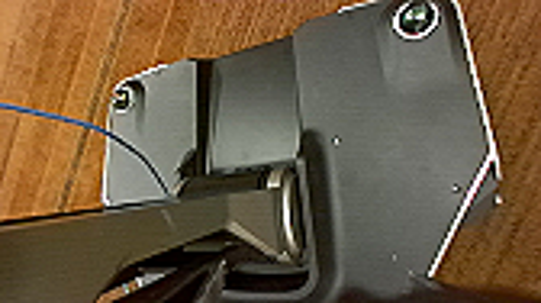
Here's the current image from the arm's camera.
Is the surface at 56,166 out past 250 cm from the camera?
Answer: No
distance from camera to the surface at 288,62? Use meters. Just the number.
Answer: 0.51
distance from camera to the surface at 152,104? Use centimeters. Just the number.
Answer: 57
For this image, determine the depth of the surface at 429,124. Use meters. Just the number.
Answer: 0.38
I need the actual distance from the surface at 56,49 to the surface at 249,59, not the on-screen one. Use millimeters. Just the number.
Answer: 971
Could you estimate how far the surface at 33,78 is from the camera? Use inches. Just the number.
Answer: 45
